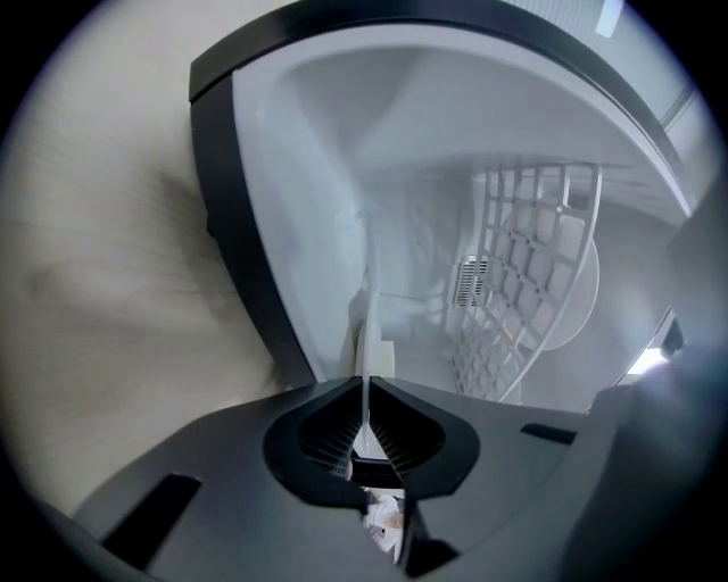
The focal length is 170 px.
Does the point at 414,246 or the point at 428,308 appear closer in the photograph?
the point at 414,246

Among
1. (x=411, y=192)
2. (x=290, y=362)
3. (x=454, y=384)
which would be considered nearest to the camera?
(x=290, y=362)

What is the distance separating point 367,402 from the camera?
0.326 feet

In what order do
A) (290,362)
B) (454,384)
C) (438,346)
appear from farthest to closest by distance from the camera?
(438,346) → (454,384) → (290,362)

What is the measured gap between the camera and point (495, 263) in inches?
7.28

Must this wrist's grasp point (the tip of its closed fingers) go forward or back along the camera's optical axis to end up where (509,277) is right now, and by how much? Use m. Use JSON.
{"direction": "forward", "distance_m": 0.049}

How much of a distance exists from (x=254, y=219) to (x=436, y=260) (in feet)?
0.848

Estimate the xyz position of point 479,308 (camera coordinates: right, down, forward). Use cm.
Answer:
(17.3, 2.3, 22.8)

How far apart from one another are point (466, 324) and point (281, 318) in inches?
11.71

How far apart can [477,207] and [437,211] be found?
0.059 m

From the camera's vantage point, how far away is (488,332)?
199mm

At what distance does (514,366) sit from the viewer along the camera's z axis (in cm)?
13.7

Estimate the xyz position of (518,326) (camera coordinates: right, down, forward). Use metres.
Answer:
(0.156, 0.034, 0.138)

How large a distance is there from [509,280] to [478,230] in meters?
0.100

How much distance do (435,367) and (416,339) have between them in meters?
0.072

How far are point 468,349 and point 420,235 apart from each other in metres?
0.201

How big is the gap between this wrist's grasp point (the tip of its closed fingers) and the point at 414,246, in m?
0.197

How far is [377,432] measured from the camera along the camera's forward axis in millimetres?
91

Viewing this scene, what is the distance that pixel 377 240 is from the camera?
9.73 inches

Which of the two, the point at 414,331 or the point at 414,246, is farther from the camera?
the point at 414,331

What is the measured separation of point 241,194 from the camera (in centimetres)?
4.0

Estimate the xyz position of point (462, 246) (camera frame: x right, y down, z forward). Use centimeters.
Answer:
(15.2, -7.2, 23.7)

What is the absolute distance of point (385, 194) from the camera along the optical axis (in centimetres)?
21.3

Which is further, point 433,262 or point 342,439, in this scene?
point 433,262

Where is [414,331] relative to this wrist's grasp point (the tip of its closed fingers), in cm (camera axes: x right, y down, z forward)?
(9.5, 2.3, 22.1)

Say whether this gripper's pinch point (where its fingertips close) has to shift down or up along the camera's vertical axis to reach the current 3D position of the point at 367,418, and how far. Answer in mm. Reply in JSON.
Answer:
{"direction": "down", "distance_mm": 30}

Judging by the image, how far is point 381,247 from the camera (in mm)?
252
